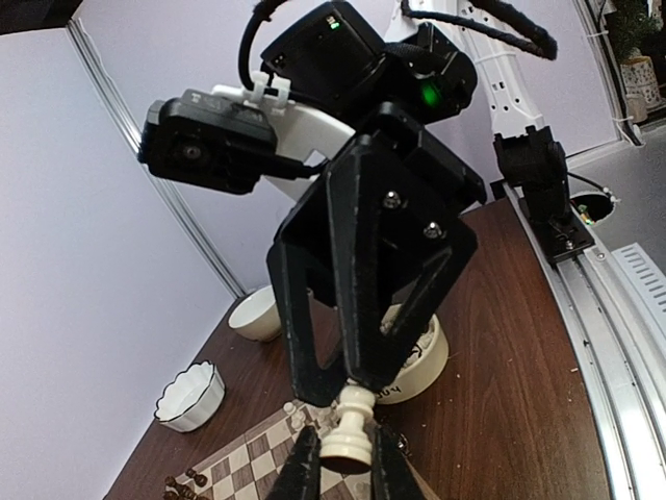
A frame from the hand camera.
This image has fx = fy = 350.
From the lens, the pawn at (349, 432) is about 89 millimetres away.
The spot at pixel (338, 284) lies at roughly 111 millimetres from the camera.
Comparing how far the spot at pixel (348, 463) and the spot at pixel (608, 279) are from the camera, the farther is the spot at pixel (608, 279).
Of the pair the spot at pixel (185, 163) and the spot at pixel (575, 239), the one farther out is the spot at pixel (575, 239).
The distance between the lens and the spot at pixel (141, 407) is 590 millimetres.
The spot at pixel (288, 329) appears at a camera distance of 135 millimetres.
